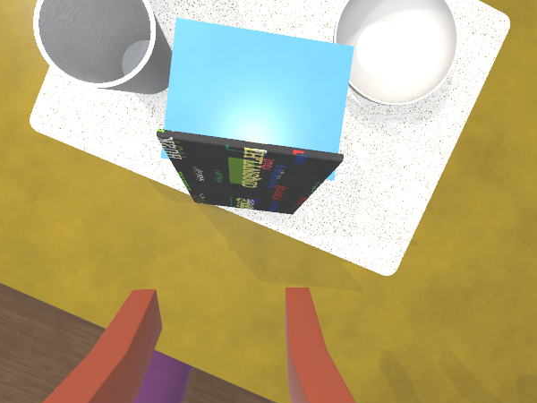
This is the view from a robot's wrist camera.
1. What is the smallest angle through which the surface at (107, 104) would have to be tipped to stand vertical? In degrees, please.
90
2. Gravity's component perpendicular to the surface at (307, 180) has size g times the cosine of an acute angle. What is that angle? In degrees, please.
68
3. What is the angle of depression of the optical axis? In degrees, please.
79
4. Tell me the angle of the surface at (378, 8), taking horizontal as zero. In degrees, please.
29
